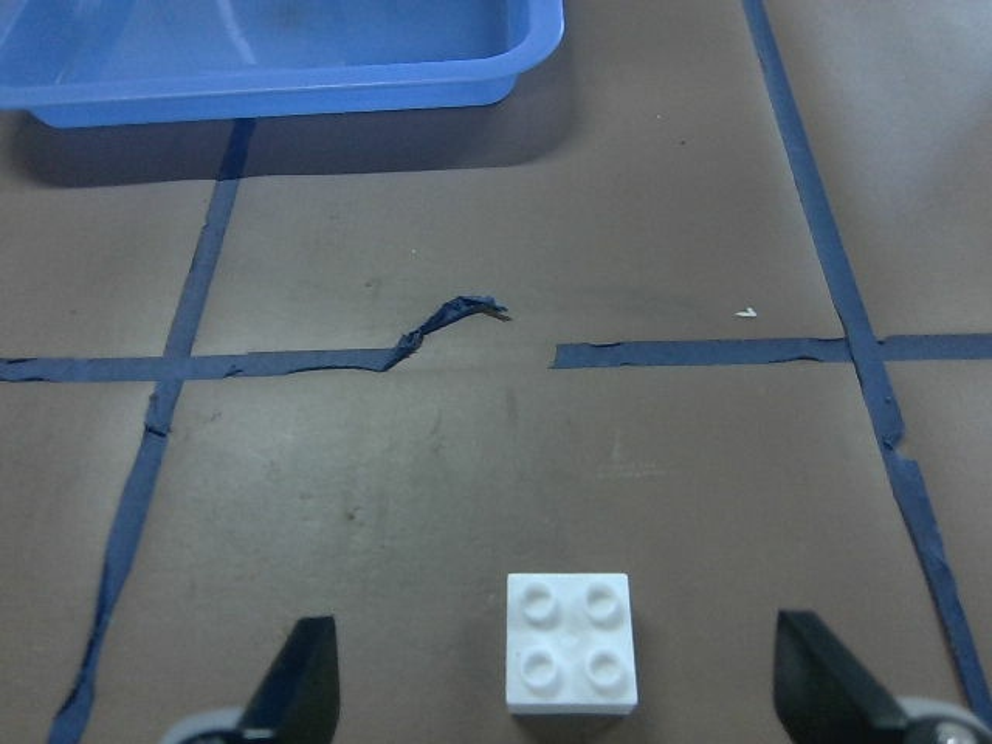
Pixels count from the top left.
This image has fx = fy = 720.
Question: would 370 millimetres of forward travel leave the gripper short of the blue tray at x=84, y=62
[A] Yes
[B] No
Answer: [B] No

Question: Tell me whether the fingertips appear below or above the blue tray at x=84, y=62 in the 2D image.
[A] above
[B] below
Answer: [B] below

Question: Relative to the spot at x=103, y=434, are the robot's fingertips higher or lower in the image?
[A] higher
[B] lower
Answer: [B] lower

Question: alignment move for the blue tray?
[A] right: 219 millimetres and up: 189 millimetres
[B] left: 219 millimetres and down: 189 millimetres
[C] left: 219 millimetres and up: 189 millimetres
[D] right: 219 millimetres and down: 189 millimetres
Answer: [C] left: 219 millimetres and up: 189 millimetres

